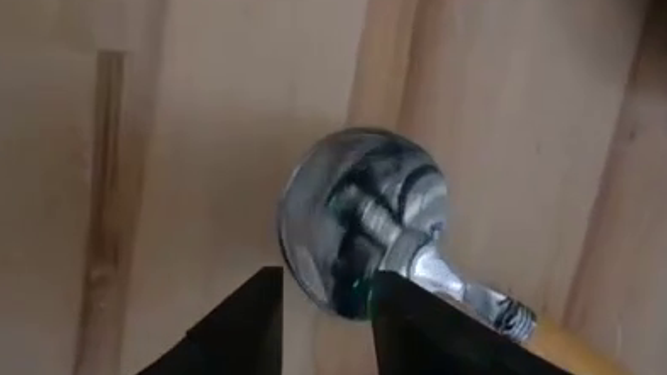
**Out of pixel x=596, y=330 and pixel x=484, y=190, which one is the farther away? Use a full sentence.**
Measured from the camera, the farther of pixel x=596, y=330 and pixel x=484, y=190 is pixel x=596, y=330.

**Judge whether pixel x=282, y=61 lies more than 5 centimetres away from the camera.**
yes

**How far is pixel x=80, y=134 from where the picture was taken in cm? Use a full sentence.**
Pixel x=80, y=134 sits 9.4 centimetres from the camera.

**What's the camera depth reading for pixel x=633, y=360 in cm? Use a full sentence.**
The distance between the camera and pixel x=633, y=360 comes out to 20.3 centimetres.

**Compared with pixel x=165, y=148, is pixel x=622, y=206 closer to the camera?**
no

